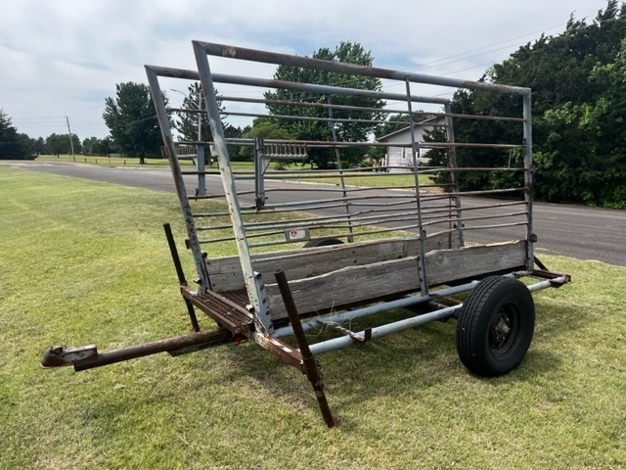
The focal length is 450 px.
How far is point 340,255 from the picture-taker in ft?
13.4

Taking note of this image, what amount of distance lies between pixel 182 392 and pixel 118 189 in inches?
683

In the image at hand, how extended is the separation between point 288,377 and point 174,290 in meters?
2.59

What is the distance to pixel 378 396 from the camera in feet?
9.66

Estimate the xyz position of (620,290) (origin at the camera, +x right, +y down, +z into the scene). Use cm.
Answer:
(352, 63, 511)

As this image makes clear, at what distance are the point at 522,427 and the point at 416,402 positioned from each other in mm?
617

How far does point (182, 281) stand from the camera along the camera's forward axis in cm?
381

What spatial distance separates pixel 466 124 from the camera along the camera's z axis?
64.8ft

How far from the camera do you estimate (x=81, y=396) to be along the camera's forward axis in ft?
9.93

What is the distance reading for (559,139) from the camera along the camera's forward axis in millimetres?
16906

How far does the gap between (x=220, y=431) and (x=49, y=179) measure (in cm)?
2706

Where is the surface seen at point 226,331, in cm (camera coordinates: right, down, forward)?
(-58, 65, 300)

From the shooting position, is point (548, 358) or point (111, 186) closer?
point (548, 358)

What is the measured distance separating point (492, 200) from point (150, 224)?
47.0ft

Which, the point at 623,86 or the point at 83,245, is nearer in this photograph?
the point at 83,245

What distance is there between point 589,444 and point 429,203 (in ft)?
38.7

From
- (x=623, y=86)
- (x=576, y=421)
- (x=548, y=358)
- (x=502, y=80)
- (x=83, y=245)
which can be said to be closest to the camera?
(x=576, y=421)

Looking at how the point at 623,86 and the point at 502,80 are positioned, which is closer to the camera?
the point at 623,86

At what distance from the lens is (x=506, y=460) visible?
2.32 m

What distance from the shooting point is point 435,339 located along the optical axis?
3855mm

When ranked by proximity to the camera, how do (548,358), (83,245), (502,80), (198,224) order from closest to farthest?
1. (548,358)
2. (83,245)
3. (198,224)
4. (502,80)

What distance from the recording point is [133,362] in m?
3.50

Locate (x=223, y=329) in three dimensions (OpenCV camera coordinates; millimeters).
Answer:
(-603, 636, 3010)
